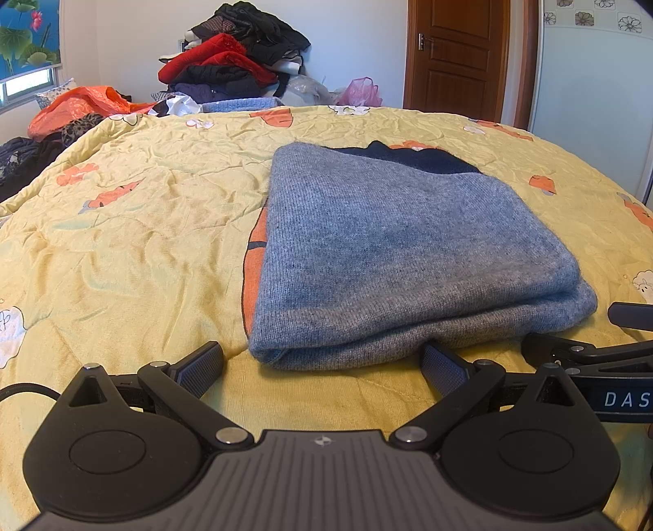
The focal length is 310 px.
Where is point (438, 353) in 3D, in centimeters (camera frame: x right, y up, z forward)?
(5.1, -3.4, 12.4)

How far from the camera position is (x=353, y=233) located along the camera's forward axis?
181 mm

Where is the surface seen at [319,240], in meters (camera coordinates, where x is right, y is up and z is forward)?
(-0.001, 0.019, 0.173)

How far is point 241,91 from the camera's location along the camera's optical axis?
4.747 ft

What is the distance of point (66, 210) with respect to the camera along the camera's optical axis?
11.43 inches

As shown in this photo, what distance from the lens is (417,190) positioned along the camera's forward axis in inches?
8.34

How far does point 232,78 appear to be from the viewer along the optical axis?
140.5 cm

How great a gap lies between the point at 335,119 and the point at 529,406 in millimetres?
637

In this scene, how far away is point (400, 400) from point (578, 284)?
0.15m

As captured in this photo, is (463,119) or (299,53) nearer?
(463,119)

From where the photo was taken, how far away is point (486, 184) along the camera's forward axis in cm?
20.7

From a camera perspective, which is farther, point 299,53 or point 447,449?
point 299,53

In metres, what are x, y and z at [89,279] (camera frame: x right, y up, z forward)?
(-0.182, -0.003, 0.189)

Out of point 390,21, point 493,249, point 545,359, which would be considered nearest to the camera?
point 545,359

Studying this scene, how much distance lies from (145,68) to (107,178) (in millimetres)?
2520

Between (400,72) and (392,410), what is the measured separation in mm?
2617

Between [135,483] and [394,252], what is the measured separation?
0.17 meters

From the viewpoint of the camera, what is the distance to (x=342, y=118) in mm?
593

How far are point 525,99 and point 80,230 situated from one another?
5.662 feet

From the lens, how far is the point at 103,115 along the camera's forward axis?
671 millimetres

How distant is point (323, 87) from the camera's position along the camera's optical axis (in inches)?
68.31

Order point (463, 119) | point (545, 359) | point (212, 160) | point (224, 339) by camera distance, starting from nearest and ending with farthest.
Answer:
1. point (545, 359)
2. point (224, 339)
3. point (212, 160)
4. point (463, 119)

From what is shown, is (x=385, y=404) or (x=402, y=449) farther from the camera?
(x=385, y=404)
